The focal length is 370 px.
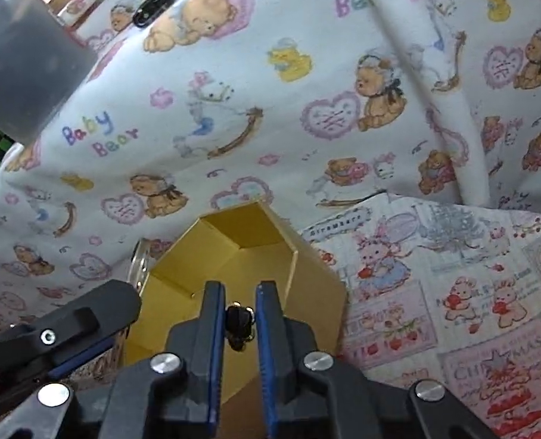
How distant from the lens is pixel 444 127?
0.489 ft

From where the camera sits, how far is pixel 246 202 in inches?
7.48

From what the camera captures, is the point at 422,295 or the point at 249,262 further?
the point at 249,262

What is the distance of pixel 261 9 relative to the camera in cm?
12.2

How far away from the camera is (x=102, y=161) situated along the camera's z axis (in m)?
0.168

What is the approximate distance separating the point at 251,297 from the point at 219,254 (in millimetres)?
41

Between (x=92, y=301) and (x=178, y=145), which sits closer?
(x=92, y=301)

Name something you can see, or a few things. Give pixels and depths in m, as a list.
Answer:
- small dark earring (239, 323): 0.124 m

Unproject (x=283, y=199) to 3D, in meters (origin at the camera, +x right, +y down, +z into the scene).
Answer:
(0.008, -0.011, 0.206)

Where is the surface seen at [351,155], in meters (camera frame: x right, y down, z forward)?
(0.042, -0.032, 0.181)

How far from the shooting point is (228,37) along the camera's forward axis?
12.8cm

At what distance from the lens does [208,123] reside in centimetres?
15.5

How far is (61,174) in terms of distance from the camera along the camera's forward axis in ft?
0.567

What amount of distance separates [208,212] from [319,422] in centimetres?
15.6

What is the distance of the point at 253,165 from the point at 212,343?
0.366 feet

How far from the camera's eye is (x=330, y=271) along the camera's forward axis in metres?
0.163

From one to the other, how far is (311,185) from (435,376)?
11.8cm

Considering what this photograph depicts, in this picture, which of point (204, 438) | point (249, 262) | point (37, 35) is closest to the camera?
point (204, 438)
